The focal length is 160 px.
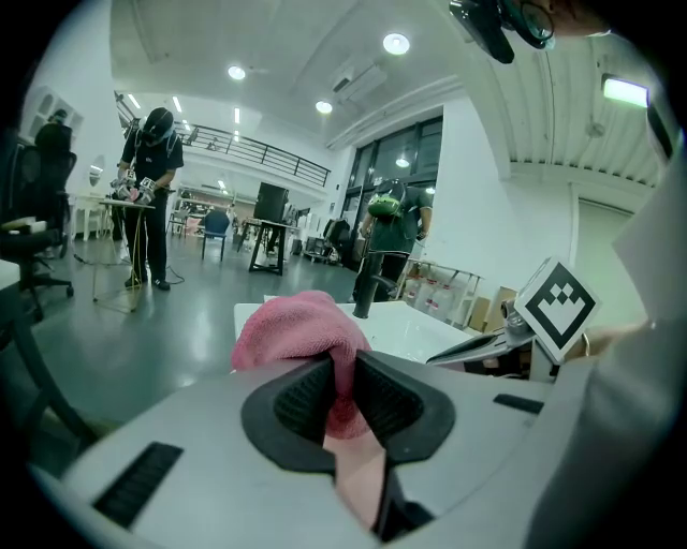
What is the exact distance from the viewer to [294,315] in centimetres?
10.4

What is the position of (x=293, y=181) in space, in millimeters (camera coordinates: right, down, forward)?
(-1564, -2974, 4804)

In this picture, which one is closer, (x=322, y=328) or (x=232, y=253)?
(x=322, y=328)

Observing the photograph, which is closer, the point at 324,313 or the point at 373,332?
the point at 324,313

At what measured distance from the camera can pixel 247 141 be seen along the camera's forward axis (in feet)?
11.939

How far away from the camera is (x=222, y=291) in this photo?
4.608 feet

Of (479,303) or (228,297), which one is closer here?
(228,297)

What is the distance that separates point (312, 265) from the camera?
3.735 metres

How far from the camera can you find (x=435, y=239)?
8.839 feet

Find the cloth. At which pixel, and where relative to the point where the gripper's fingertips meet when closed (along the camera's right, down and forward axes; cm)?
[301, 332], offset (-3.4, -1.5, -1.2)

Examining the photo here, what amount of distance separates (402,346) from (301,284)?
6.618 feet

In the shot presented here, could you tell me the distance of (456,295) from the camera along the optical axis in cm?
203.9

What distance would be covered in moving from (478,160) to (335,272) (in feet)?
11.634

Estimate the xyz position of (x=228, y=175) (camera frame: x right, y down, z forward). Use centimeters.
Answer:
(-321.2, -277.1, 366.8)

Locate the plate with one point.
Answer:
[360, 476]

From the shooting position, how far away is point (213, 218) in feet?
7.079

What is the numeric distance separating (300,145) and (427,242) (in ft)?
16.696

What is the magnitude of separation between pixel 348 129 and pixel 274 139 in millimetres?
2343

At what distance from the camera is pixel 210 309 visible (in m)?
1.078
